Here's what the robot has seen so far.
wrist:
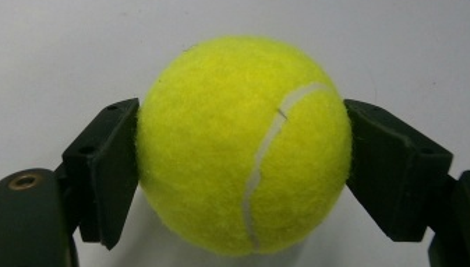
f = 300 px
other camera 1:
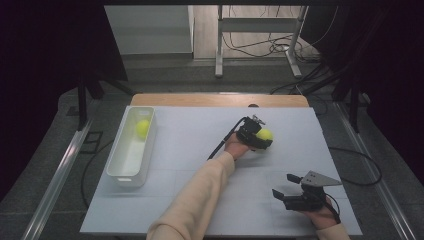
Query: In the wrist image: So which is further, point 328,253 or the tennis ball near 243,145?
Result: point 328,253
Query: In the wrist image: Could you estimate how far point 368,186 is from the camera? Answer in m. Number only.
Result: 0.090
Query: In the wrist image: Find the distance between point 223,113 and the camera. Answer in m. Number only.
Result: 0.063
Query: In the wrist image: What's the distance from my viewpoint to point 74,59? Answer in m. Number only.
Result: 0.149
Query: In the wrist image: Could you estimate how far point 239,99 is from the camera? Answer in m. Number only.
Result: 0.064
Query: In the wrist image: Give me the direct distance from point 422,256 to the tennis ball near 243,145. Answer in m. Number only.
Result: 0.119
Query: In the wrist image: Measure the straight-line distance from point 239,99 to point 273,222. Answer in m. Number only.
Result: 0.029
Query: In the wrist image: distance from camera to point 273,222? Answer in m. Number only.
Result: 0.068
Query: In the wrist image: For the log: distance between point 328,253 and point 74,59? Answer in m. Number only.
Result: 0.149
